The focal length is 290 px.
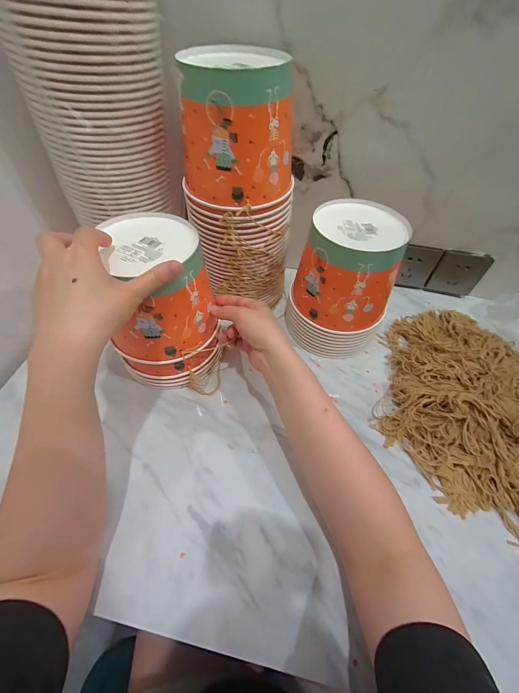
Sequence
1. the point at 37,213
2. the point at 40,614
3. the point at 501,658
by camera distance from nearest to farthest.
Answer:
the point at 40,614, the point at 501,658, the point at 37,213

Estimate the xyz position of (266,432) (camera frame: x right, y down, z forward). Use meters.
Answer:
(0.010, 0.123, 0.411)

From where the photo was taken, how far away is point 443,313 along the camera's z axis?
0.548 meters

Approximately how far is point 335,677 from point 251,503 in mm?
168

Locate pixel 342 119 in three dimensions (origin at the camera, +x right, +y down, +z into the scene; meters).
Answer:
(0.119, -0.326, 0.413)

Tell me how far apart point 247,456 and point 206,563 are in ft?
0.408

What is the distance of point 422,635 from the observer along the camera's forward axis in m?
0.216

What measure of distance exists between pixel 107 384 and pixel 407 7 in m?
0.610

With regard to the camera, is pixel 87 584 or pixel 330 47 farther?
pixel 330 47

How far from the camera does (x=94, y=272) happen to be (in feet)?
0.839

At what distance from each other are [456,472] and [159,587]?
1.257 feet

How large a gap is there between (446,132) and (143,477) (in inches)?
24.59

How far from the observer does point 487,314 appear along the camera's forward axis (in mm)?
566

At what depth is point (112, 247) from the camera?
336 millimetres

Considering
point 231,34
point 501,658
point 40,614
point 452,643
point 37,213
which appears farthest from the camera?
point 37,213

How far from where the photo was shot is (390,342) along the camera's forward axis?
1.676ft

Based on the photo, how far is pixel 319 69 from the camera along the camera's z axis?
38.5 cm

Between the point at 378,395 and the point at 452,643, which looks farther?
the point at 378,395

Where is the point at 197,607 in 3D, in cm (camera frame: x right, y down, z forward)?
(-6.5, 27.0, 29.7)

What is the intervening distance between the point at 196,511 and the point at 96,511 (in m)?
0.113

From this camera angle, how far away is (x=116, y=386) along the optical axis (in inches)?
17.35

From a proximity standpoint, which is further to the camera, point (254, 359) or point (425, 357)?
point (425, 357)

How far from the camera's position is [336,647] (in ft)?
0.935
